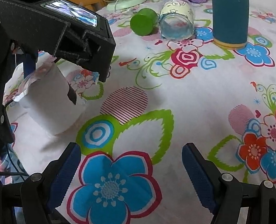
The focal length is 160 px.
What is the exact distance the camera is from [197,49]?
0.23 meters

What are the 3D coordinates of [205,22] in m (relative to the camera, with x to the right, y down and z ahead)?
(0.160, -0.207, 0.301)

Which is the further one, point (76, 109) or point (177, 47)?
point (177, 47)

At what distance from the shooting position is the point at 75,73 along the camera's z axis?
0.879 ft

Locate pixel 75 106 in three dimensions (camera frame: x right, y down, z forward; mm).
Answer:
(-74, -7, 179)

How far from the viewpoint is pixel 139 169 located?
138mm

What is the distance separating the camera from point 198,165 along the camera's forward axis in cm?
8.8

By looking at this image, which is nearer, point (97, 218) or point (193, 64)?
point (97, 218)

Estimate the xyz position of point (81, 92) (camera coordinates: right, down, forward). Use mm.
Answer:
(-85, -29, 227)

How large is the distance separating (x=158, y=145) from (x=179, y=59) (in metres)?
0.14

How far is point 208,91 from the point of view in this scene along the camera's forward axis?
0.17 m

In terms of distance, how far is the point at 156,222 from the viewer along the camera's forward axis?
0.10 m

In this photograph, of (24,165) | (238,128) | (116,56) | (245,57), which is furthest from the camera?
(116,56)

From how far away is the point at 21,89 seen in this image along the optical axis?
13.2cm

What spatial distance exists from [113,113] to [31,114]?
99mm

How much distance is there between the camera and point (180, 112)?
6.56 inches

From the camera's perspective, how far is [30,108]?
14.1 cm

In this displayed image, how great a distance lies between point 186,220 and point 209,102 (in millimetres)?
124

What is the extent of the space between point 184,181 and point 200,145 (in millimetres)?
38

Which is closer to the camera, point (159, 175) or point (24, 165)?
point (159, 175)

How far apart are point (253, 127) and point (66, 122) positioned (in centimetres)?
20.8

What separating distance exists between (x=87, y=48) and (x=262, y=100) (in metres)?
0.19

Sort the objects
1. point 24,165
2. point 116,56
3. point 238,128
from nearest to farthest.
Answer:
1. point 238,128
2. point 24,165
3. point 116,56
